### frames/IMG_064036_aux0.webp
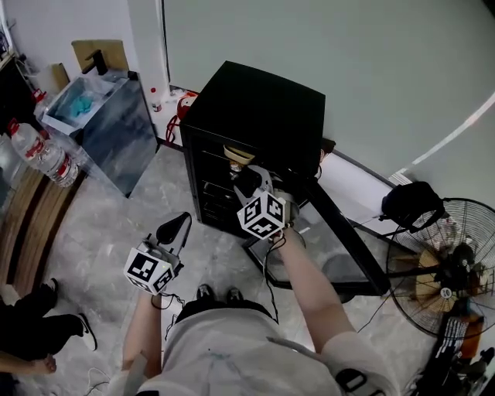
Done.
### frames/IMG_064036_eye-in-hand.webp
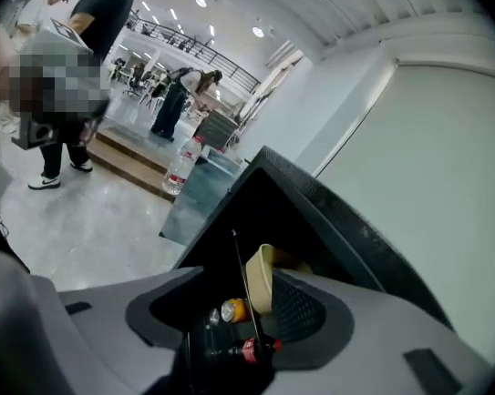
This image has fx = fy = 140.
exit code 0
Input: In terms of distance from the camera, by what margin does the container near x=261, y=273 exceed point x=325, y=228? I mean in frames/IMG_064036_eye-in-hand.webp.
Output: 7.4 cm
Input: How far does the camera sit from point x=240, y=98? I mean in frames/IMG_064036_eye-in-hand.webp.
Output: 493.1 cm
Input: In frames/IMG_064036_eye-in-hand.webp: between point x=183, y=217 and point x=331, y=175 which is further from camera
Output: Point x=183, y=217
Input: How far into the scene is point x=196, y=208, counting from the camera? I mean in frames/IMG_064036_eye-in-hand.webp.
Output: 99.5 cm
